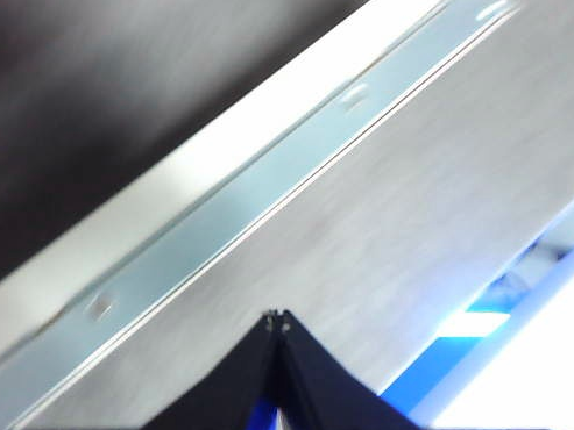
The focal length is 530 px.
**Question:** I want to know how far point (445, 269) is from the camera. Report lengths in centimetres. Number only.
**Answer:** 25.3

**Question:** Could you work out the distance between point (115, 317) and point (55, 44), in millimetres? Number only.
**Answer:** 119

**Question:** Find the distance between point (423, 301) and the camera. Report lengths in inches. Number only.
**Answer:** 9.8

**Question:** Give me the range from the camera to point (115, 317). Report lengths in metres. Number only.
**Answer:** 0.174

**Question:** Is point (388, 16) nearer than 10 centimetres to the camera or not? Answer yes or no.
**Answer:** No.

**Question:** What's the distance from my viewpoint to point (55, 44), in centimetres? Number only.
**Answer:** 21.7

